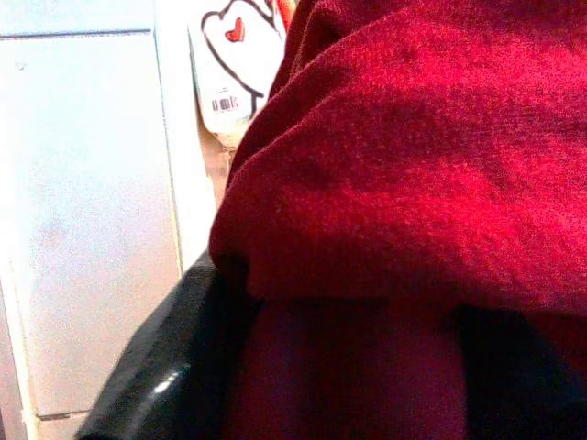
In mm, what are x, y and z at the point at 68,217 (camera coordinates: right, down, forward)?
(-171, -5, 274)

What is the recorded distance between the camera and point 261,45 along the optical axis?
1.038ft

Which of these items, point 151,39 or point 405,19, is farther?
point 151,39

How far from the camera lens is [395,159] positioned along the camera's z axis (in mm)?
56

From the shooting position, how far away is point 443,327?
0.062 m

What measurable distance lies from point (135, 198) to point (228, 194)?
9.46 inches

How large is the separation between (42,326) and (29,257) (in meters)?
0.054

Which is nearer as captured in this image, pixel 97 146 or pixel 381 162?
pixel 381 162

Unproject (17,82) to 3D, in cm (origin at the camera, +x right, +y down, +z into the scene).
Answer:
(-19.9, -10.2, 26.1)

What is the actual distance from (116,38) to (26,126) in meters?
0.091

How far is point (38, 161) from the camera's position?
0.876 feet

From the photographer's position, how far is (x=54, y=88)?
264 mm

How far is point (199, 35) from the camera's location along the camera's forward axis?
0.298m

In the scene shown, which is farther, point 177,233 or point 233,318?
point 177,233

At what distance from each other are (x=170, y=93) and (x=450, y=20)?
0.258 meters

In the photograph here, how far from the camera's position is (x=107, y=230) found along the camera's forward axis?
0.279m

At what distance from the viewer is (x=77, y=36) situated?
0.265 m

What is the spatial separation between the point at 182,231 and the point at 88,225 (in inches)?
2.68

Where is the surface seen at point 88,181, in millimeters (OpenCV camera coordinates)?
(-155, -32, 273)

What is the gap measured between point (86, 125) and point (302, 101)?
26.2 cm

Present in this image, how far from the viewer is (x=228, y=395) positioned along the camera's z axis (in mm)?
67
